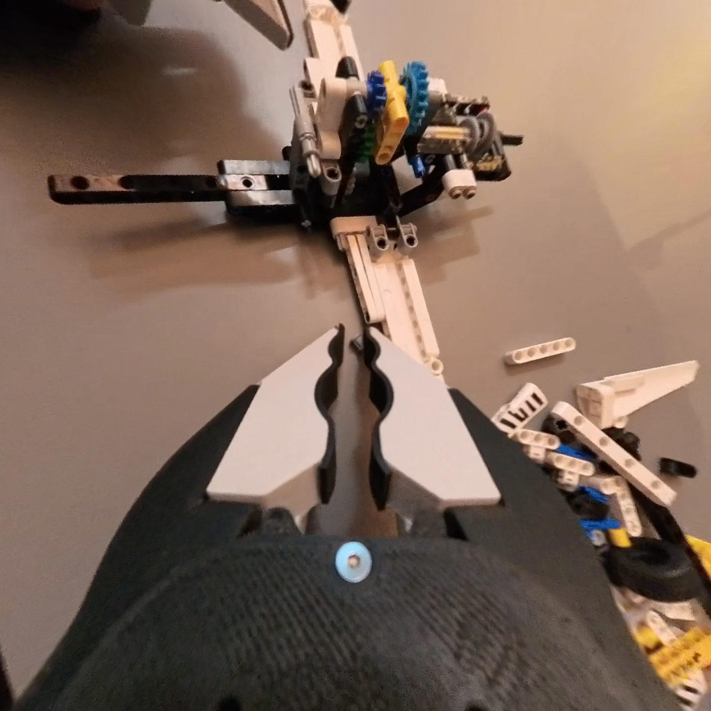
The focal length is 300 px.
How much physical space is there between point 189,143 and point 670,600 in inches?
12.56

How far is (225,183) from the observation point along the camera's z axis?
13.7 centimetres

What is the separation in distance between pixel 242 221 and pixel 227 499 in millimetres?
141

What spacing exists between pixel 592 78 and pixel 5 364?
1.251 feet

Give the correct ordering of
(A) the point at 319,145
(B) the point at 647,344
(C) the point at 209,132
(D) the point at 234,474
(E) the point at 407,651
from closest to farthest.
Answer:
1. (E) the point at 407,651
2. (D) the point at 234,474
3. (A) the point at 319,145
4. (C) the point at 209,132
5. (B) the point at 647,344

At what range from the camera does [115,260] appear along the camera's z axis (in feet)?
0.474

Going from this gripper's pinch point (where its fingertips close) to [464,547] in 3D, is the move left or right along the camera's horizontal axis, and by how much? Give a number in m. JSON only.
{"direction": "right", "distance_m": 0.019}

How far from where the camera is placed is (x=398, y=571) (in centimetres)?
4.9

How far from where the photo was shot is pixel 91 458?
13.2 centimetres

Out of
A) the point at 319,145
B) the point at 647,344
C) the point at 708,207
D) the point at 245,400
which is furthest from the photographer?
the point at 708,207

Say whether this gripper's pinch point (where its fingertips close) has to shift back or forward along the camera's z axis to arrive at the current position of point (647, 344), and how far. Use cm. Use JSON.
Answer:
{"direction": "forward", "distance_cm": 3.1}

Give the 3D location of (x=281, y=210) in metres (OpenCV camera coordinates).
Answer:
(-0.037, -0.072, 0.149)

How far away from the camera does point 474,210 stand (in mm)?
179

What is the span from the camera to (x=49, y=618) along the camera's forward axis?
0.123 m

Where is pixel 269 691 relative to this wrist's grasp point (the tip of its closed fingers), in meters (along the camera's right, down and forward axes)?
(-0.011, 0.057, -0.115)

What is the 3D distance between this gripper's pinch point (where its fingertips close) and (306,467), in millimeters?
93

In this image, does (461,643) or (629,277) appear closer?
(461,643)

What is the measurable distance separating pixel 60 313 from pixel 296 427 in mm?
139

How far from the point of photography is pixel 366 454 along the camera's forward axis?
150 mm

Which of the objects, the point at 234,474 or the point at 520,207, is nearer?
the point at 234,474

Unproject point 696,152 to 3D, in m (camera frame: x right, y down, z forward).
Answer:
(0.242, -0.144, 0.211)

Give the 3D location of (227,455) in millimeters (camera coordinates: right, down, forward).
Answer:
(-31, 24, 72)

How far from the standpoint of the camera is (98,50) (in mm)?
156

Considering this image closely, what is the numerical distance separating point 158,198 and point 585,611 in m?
0.185

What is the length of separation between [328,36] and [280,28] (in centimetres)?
10.9

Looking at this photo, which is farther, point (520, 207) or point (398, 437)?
point (520, 207)

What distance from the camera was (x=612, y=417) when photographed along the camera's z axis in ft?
0.522
